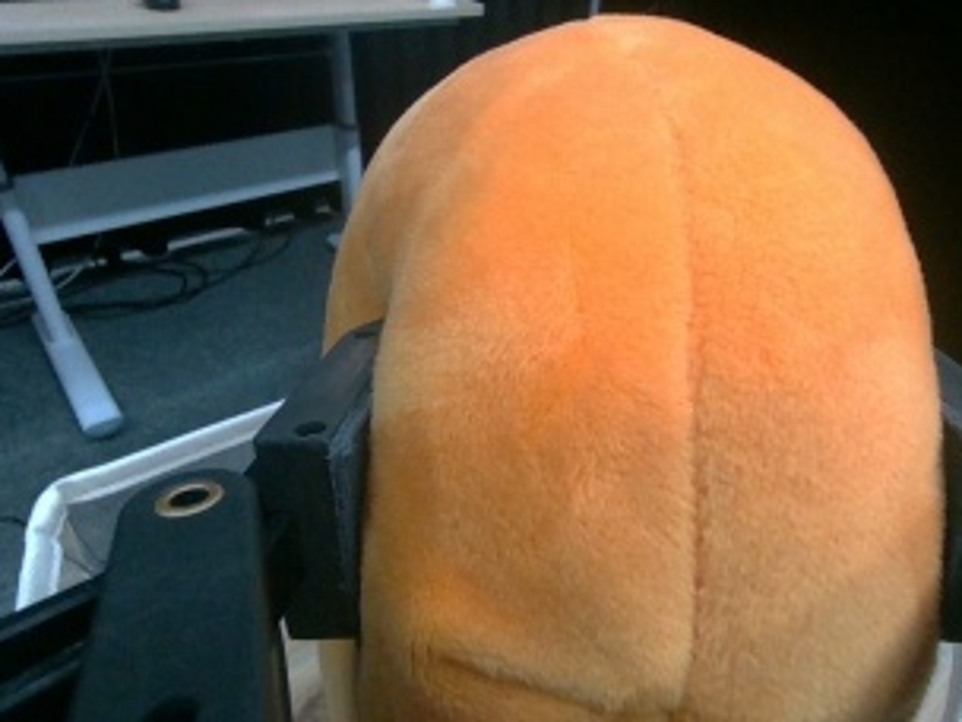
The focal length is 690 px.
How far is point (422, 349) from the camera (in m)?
0.069
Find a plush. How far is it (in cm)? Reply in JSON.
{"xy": [637, 391], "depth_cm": 6.3}
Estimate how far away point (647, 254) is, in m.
0.066
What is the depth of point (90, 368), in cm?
142.7
